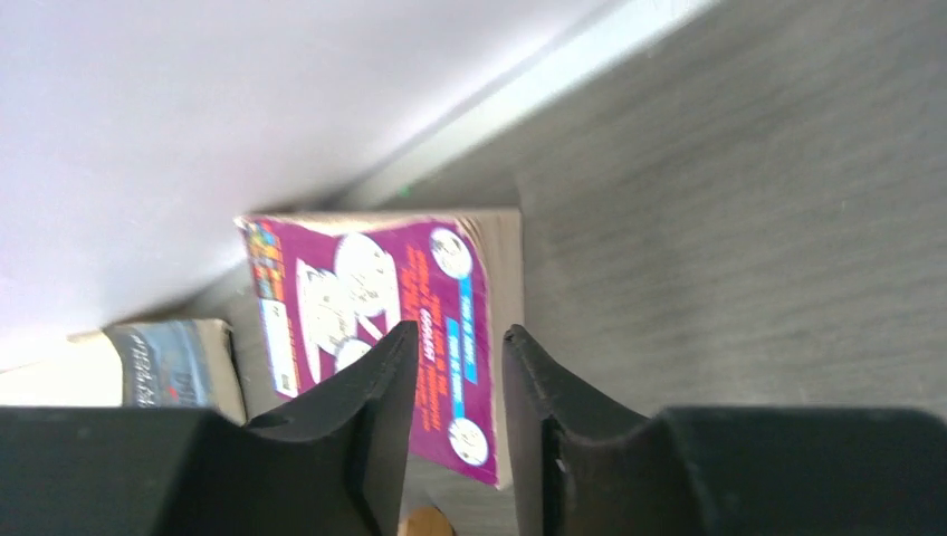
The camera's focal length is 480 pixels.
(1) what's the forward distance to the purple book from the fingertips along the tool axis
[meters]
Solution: 0.082
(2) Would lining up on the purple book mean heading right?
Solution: no
